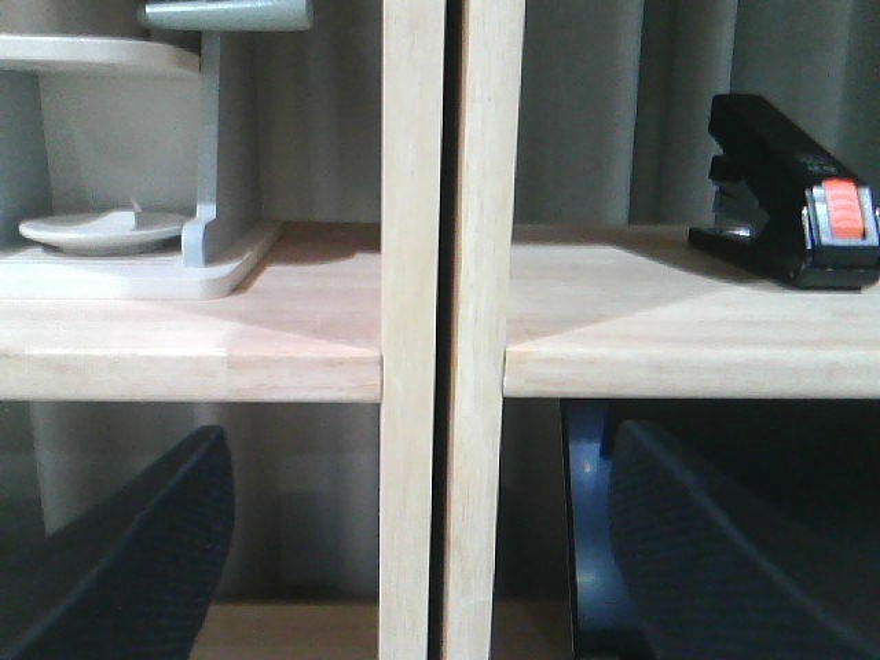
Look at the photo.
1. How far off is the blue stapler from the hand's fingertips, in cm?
Not in this picture.
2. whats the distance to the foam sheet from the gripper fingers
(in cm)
Not in the image.
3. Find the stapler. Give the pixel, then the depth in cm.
x=791, y=193, 35.1 centimetres
